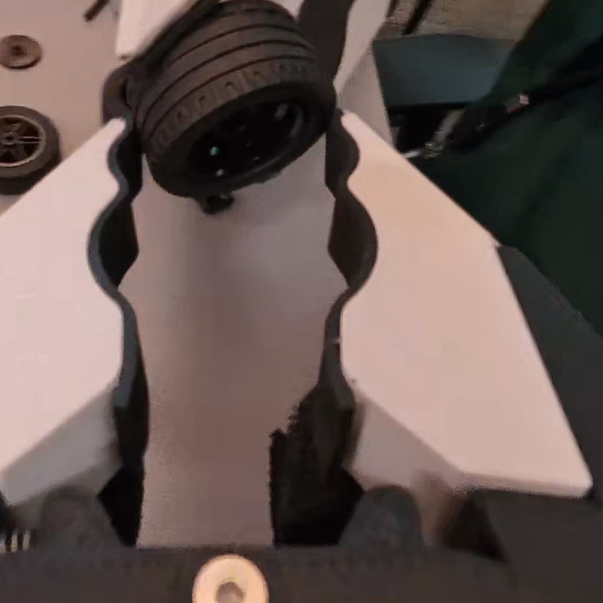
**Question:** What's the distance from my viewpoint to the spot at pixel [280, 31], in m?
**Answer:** 0.111 m

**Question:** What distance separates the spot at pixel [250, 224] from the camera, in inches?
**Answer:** 11.2 in

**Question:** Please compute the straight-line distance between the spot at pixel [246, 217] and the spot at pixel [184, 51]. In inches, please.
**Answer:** 7.0 in

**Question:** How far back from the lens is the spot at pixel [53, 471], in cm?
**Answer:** 6.8 cm

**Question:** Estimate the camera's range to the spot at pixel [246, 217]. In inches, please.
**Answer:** 11.2 in

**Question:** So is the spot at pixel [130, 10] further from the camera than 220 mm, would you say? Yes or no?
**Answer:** No

